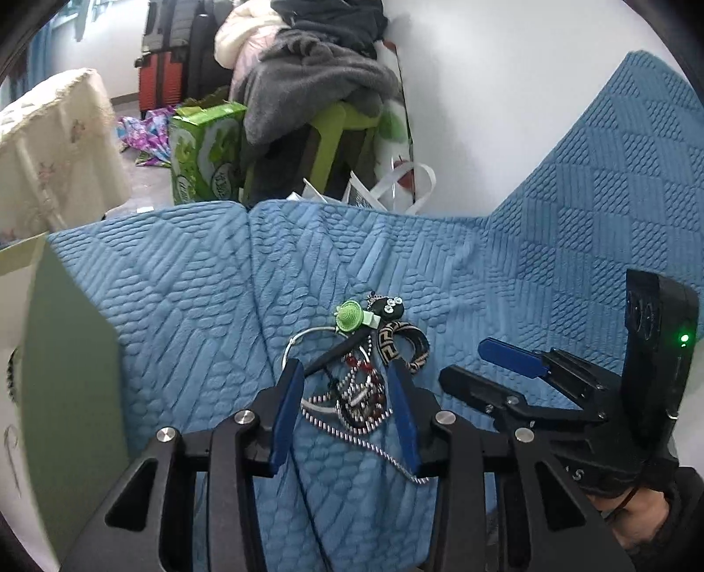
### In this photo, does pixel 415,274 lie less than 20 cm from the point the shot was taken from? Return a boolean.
False

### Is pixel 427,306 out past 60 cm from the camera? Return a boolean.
False

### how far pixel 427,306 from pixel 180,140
64.9 cm

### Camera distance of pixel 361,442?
16.7 cm

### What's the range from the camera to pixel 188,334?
17.0 cm

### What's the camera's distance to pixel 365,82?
40.3 cm

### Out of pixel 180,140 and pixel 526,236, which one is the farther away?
Pixel 180,140

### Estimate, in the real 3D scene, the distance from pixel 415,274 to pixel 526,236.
21.2 cm

